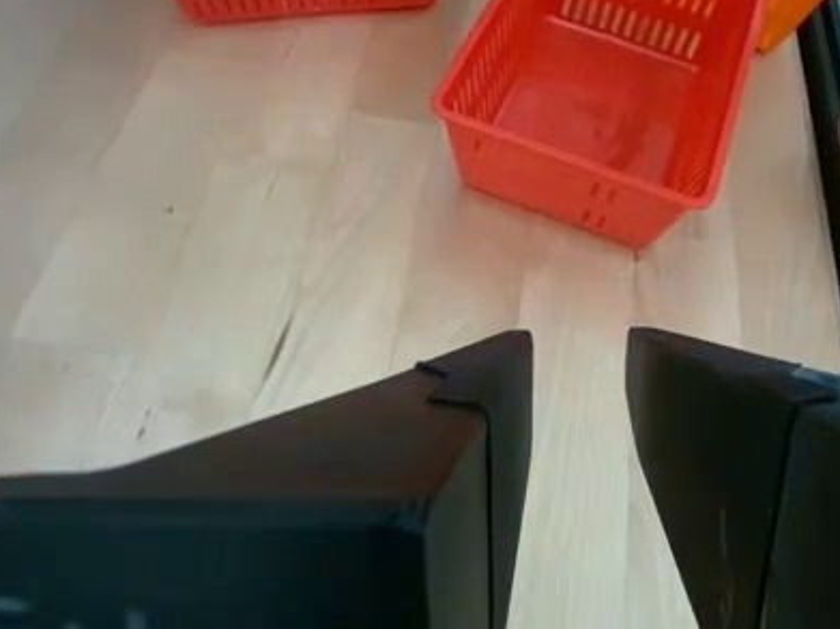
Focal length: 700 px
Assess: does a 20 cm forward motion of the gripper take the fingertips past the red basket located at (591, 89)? No.
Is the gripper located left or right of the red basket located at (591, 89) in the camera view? Left.
